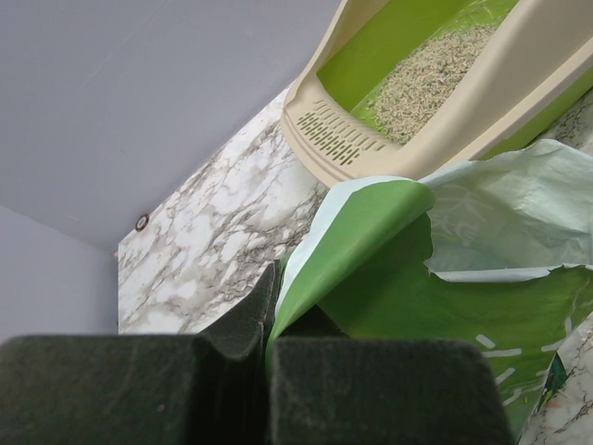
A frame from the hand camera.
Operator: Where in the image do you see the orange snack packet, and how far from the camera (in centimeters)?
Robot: no orange snack packet visible
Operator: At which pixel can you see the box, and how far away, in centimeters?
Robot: 345,140, 38.1 centimeters
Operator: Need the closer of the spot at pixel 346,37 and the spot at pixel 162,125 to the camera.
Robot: the spot at pixel 346,37
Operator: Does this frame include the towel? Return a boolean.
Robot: false
